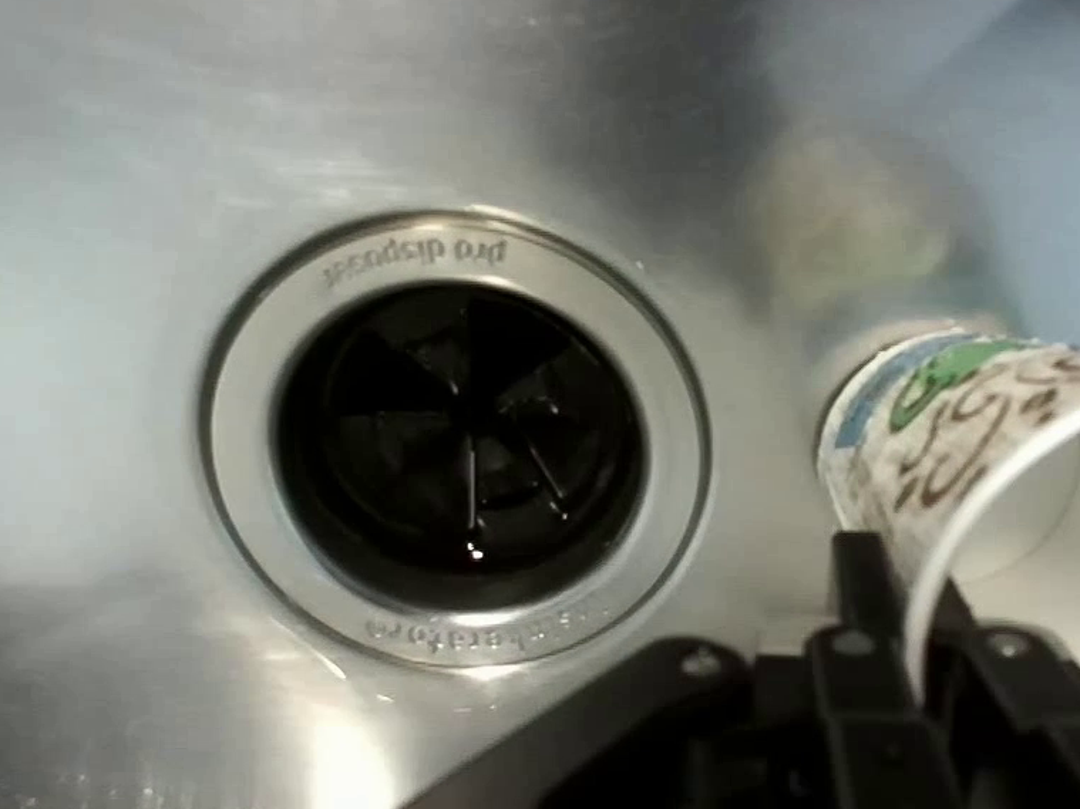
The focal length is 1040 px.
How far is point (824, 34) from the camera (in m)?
0.21
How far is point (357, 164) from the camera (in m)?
0.21
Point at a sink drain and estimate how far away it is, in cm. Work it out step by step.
Location: (241, 464)
Edges: (201, 440), (717, 440)
Size in pixels = 717 − 201 = 516 px
Actual size ≈ 11.9 cm
Depth = focal length × actual size / size in pixels = 1040 × 11.9 / 516 = 24.0 cm
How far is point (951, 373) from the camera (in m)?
0.19
